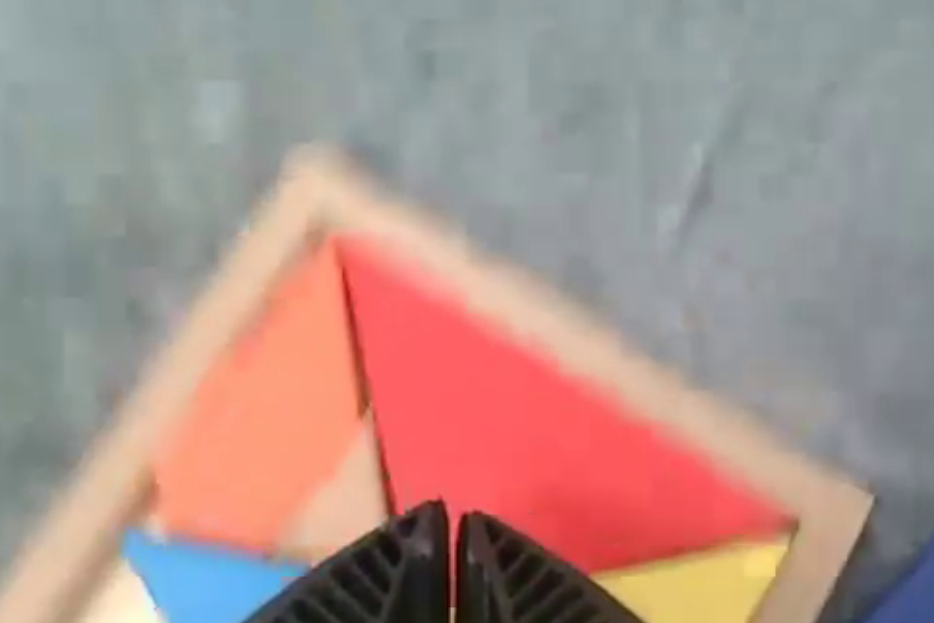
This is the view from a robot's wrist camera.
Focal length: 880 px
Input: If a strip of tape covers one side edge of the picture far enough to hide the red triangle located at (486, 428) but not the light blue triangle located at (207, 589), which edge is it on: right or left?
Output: right
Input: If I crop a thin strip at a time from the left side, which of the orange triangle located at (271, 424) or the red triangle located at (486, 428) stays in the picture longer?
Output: the red triangle
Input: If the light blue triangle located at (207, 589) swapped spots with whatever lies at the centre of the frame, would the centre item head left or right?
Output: left
